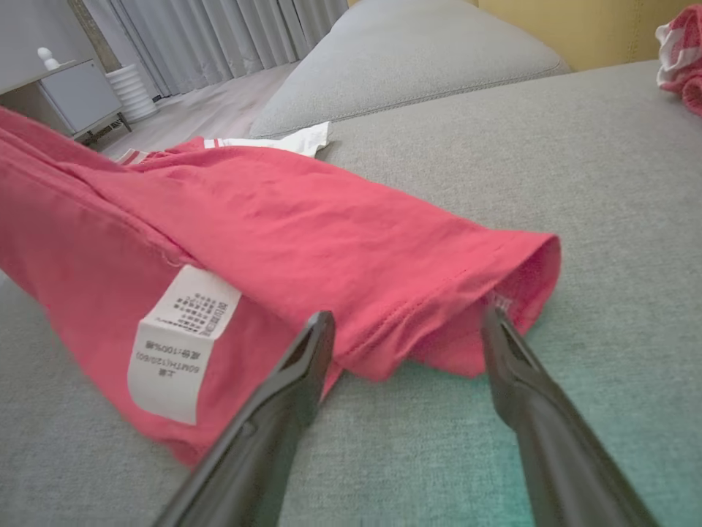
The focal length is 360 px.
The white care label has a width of 1 inch.
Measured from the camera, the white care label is 5 inches away.
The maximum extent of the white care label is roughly 2 inches.
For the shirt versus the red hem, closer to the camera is the red hem.
